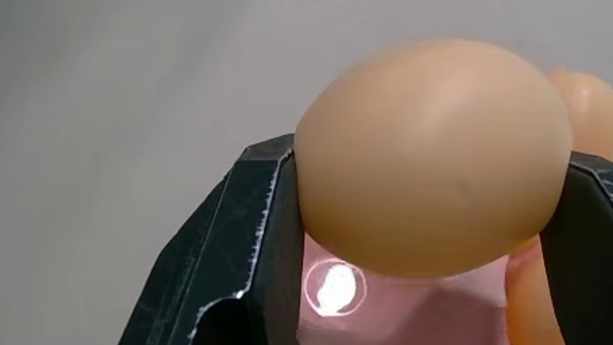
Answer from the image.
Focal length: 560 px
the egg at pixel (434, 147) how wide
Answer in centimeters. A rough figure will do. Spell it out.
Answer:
Four centimetres.
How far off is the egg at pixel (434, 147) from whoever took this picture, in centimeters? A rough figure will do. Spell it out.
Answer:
Eight centimetres.
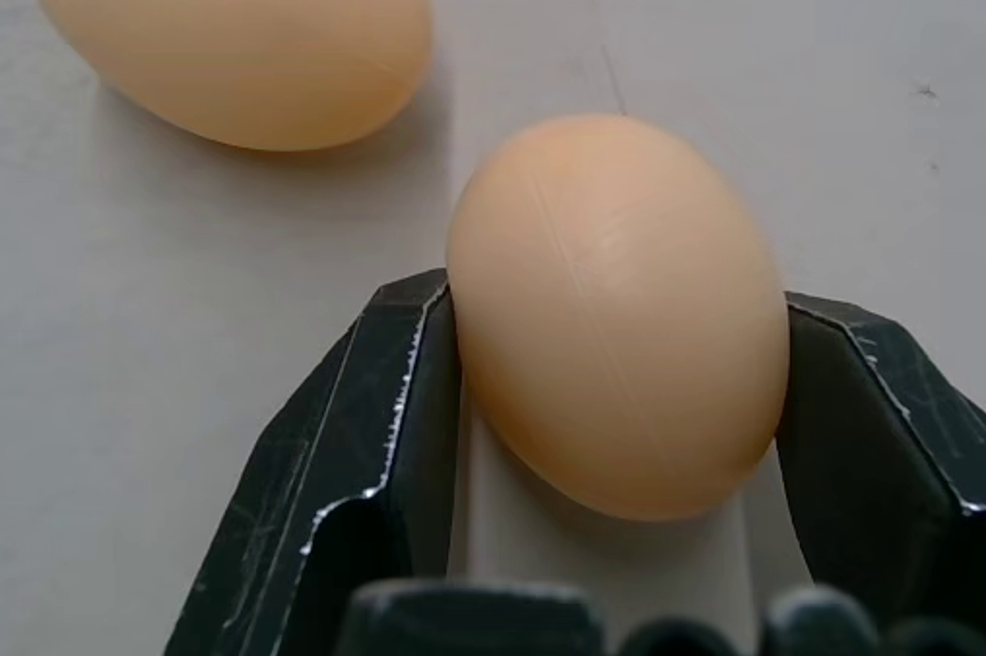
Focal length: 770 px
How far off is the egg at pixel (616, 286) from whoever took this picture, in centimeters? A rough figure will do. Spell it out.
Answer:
Eight centimetres.
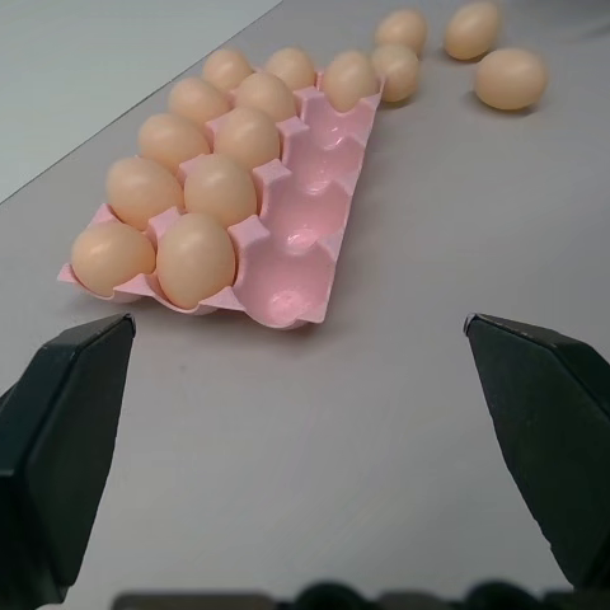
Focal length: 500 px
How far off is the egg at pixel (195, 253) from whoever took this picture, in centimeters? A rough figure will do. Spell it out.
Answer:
Twenty-four centimetres.
